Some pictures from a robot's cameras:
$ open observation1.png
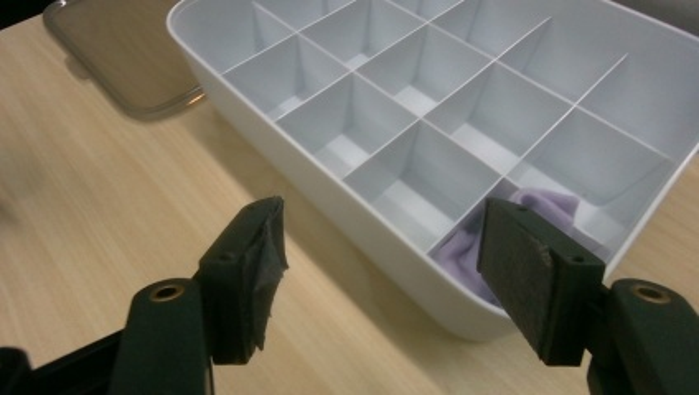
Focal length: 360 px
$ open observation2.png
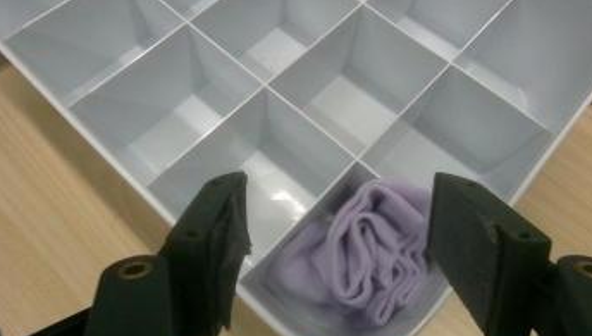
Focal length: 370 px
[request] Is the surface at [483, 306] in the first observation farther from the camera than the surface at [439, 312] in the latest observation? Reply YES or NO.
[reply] NO
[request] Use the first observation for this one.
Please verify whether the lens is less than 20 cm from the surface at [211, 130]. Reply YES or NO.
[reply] NO
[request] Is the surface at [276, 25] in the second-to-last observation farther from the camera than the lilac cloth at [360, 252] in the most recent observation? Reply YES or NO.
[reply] YES
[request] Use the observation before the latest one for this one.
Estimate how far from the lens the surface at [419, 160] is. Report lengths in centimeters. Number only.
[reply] 25.2
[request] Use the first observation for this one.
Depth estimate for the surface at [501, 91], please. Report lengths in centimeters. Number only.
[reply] 26.2
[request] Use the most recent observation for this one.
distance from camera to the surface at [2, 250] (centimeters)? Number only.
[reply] 21.7
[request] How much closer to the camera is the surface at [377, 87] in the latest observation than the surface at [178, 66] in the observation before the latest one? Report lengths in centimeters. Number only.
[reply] 7.9
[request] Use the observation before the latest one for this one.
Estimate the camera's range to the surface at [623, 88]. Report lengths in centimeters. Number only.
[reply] 26.8
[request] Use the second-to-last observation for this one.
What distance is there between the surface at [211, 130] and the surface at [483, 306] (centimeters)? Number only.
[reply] 24.9
